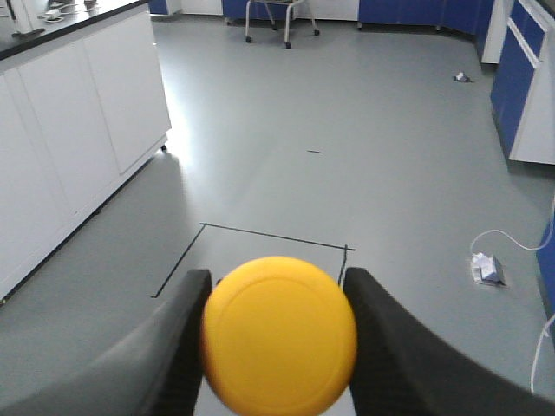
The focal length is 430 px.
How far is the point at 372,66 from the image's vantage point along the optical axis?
3403 millimetres

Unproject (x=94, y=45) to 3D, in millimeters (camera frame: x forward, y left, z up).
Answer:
(1730, 727, 597)

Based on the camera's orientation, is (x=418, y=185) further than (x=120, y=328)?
Yes

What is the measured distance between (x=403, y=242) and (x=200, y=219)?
84.2 centimetres

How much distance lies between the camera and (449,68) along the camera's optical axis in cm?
330.4

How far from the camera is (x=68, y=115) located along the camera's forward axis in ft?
5.422

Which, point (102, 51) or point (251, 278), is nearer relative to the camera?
point (251, 278)

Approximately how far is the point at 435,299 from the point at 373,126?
131.6 centimetres

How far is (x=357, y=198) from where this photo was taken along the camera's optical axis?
76.32 inches

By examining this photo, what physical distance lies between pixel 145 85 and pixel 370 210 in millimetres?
1225

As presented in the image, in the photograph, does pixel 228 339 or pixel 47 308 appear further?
pixel 47 308

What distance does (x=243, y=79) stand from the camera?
10.662ft

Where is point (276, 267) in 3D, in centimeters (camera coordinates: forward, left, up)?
(10.2, 0.0, -1.8)

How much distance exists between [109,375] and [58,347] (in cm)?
151.0

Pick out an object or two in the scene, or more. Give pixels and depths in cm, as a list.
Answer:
- yellow-capped switch (279,341): 9.6 cm

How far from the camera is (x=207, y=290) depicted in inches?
4.21

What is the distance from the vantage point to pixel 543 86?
1813 mm

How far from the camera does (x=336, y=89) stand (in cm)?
301.2
